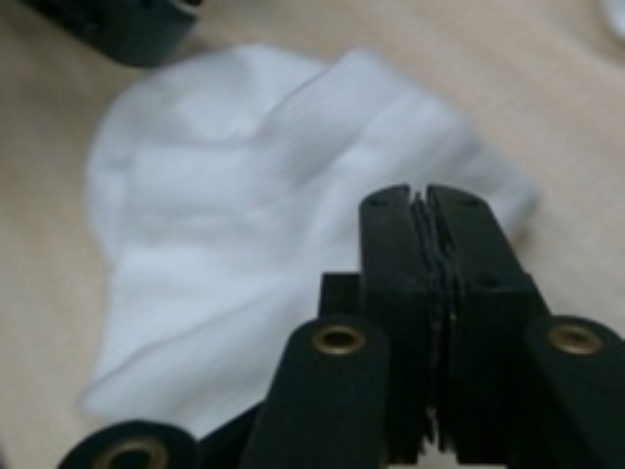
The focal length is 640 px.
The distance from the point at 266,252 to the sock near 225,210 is 0.018 m.
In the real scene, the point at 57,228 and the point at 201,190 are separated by 0.049 m, point to point.
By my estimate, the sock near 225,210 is 0.135 m from the camera.
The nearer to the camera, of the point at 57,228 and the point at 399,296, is the point at 399,296.
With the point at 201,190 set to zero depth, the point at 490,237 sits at -0.059 m.
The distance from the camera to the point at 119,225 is 0.159 m.
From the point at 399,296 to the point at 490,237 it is 0.016 m.
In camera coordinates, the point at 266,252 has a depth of 0.121 m.
